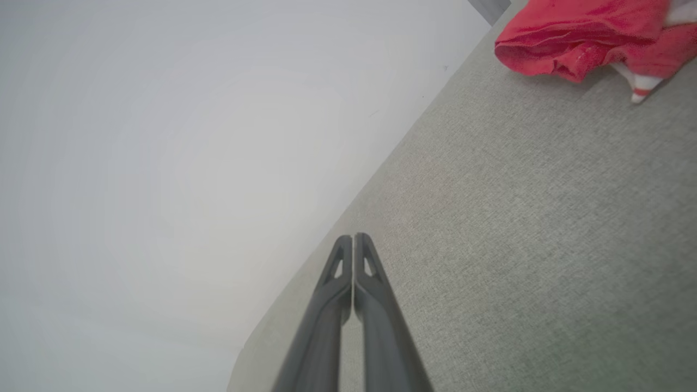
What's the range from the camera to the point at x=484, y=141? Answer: 24.0 cm
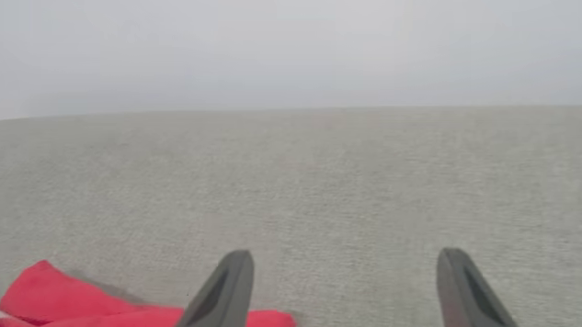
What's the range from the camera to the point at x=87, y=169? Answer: 45.7 cm
